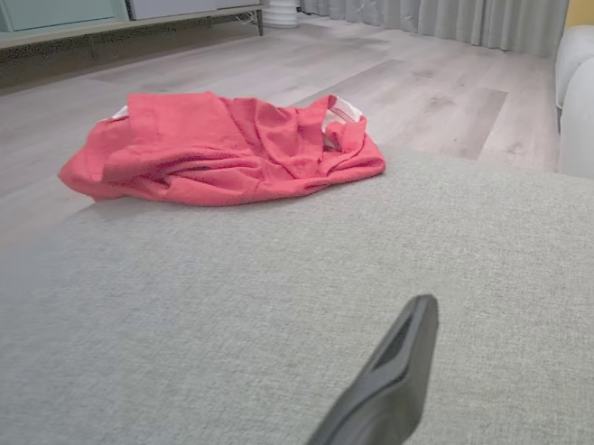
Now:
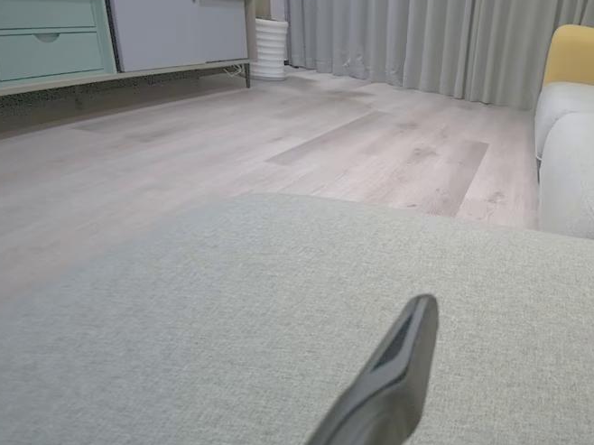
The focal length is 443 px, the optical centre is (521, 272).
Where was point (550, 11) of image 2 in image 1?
out of view
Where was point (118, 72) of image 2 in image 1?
[130, 20]
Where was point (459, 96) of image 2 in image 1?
[477, 42]
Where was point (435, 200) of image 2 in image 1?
[453, 151]
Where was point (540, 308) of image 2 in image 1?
[567, 248]
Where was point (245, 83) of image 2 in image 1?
[257, 31]
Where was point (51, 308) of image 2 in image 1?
[69, 243]
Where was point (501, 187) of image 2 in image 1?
[520, 137]
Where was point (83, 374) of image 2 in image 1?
[103, 306]
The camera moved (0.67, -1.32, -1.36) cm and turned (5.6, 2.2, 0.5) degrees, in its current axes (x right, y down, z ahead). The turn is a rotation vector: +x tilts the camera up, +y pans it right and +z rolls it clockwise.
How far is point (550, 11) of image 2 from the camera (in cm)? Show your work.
Same point in image 1: out of view, so can't triangulate
Depth ≈ 325.7 cm
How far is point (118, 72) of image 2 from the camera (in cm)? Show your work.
Same point in image 1: (130, 20)
Lens distortion: too large to triangulate
Depth ≈ 166.6 cm
